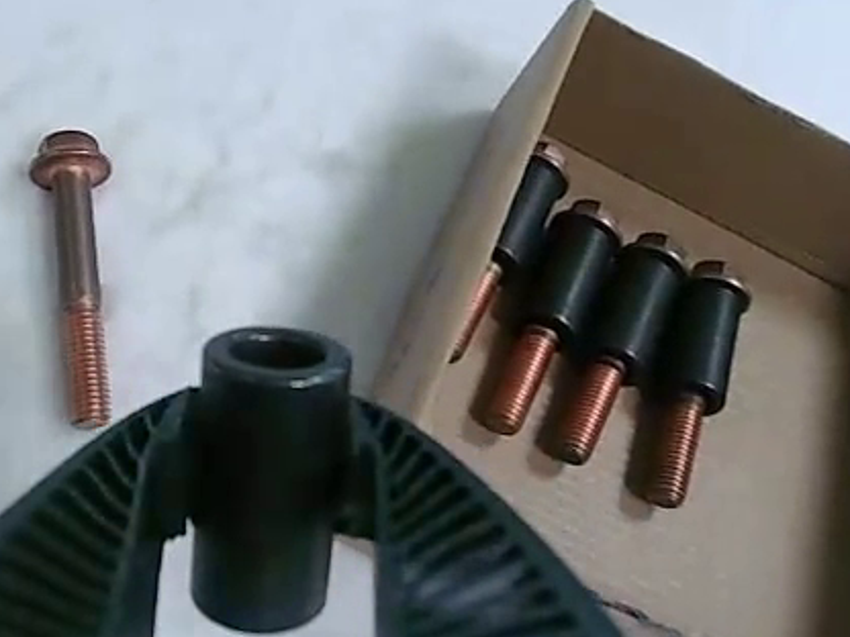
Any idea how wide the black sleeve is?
2.0 cm
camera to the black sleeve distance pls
12.1 cm
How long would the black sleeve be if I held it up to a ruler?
4.2 cm
